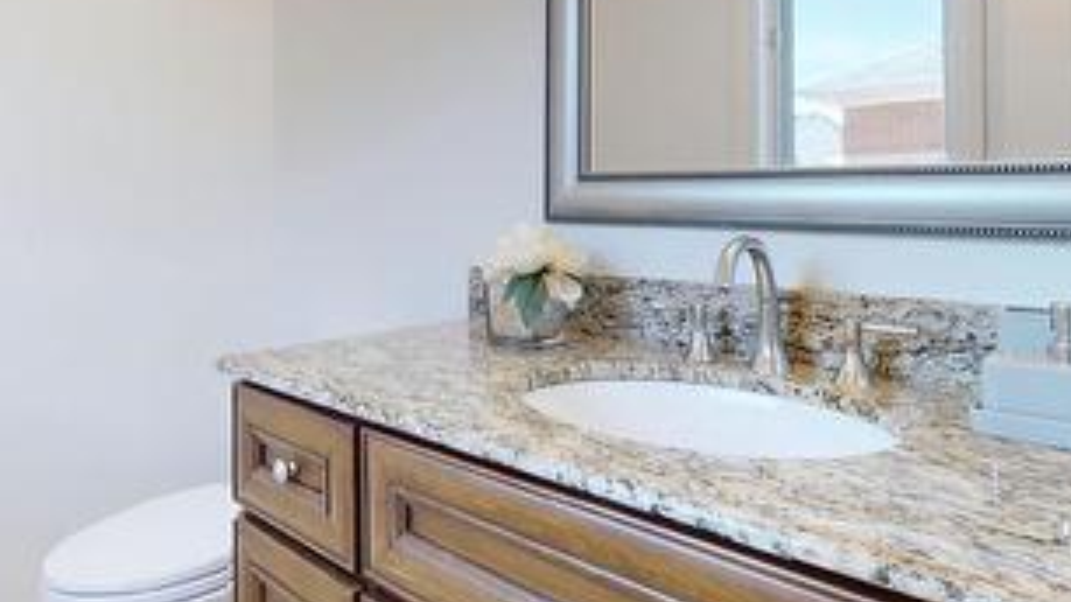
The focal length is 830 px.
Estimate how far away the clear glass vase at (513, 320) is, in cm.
129.4
